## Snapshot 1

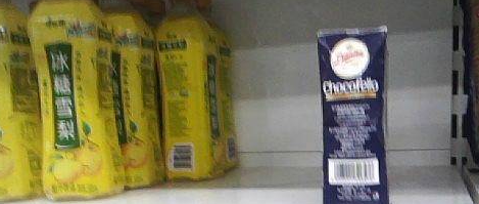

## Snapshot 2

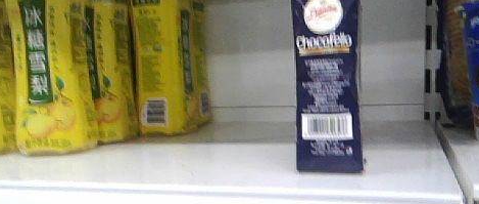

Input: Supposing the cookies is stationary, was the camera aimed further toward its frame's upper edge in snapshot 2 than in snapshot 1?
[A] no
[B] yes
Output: [A] no
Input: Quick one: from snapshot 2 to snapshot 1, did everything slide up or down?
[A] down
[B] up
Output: [A] down
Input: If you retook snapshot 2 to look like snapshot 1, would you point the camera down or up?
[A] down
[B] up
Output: [B] up
